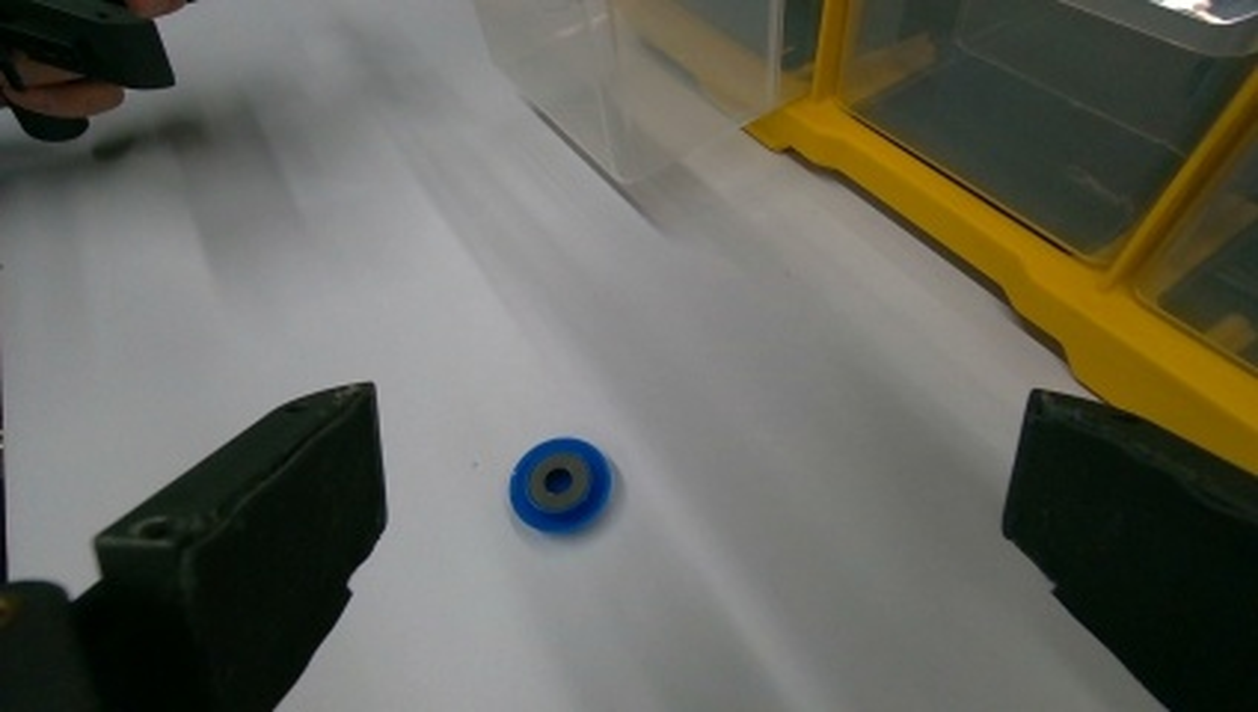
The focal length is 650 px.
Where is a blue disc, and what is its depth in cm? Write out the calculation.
Location: (562, 479)
Opposite edges: (511, 486), (609, 486)
Size in the image = 609 - 511 = 98 px
Real size ~ 2.8 cm
Distance from the camera = focal length * real size / size in the image = 650 * 2.8 / 98 = 18.6 cm
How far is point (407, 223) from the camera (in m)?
0.27
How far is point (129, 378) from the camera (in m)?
0.24
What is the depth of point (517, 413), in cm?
21.0
